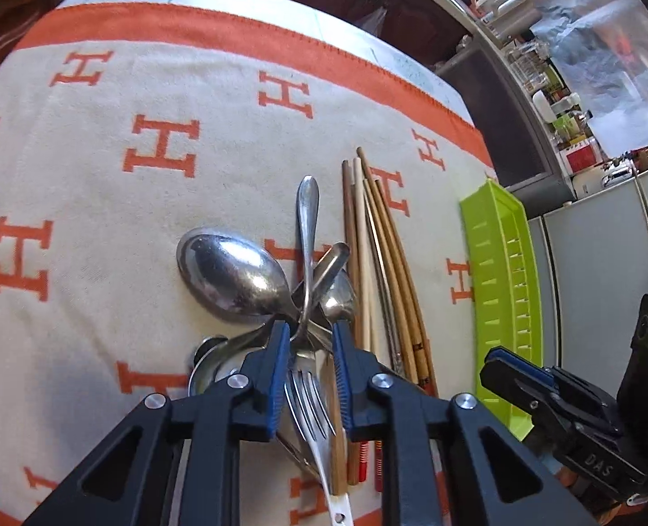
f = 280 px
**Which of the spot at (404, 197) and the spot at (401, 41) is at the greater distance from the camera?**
the spot at (401, 41)

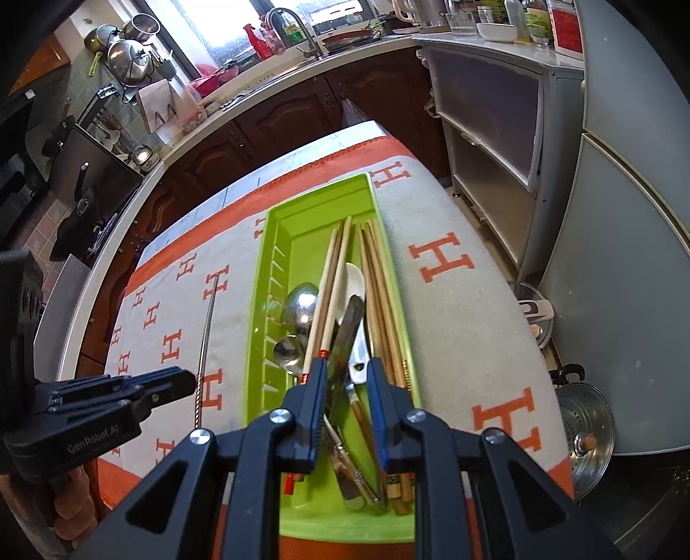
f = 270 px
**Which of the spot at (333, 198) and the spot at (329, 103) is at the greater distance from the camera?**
the spot at (329, 103)

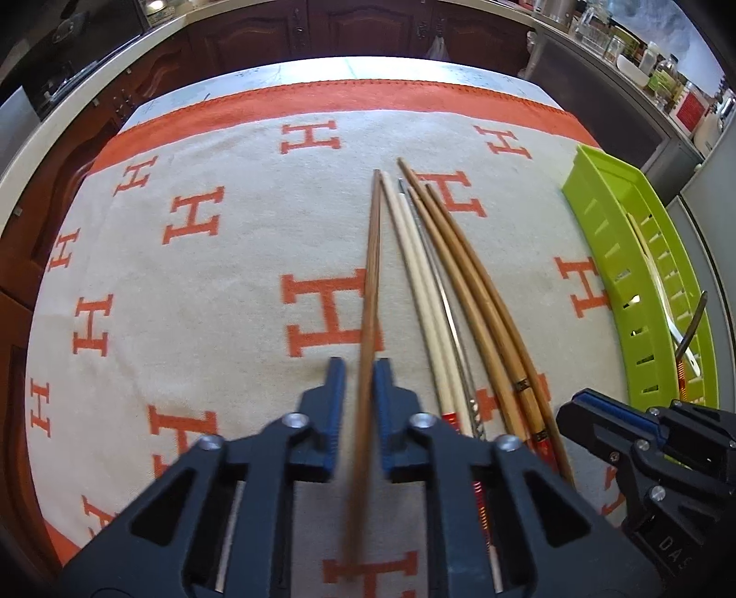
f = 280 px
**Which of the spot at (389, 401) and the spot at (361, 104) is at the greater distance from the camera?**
the spot at (361, 104)

